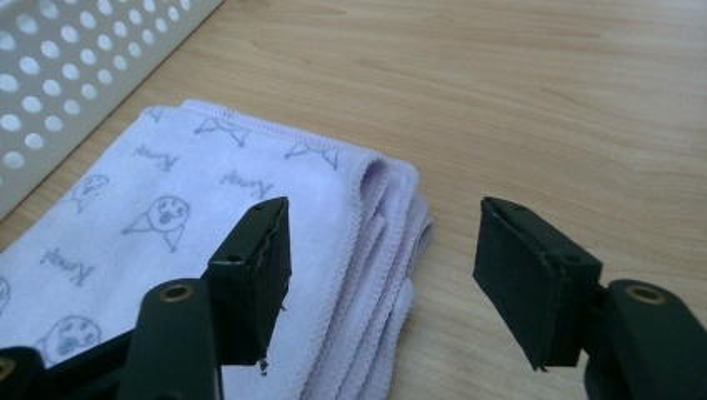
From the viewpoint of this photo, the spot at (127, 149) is 0.187 m away.
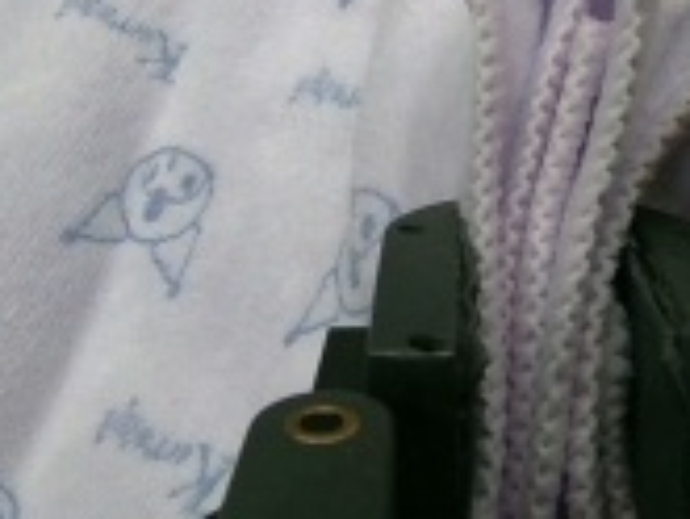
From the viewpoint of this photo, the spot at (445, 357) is 0.073 m away.
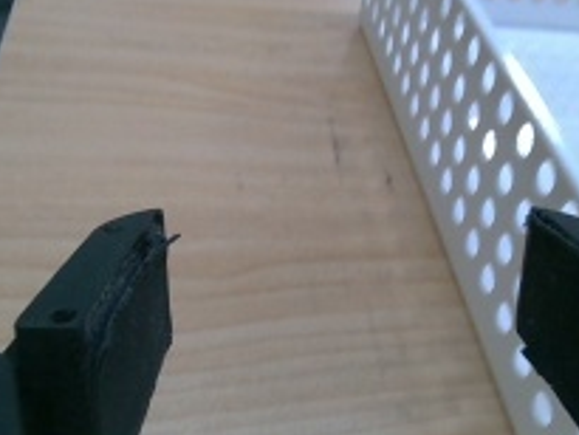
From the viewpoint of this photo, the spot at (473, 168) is 0.212 m away.
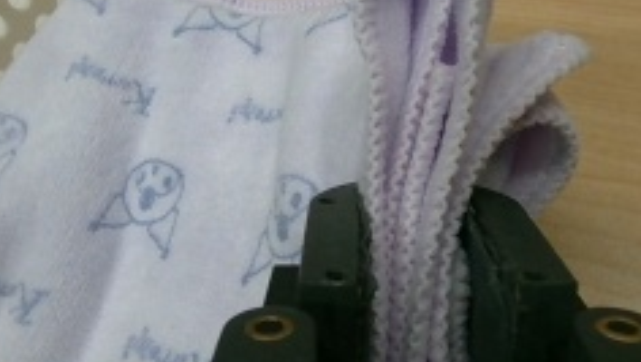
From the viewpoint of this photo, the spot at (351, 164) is 0.117 m away.
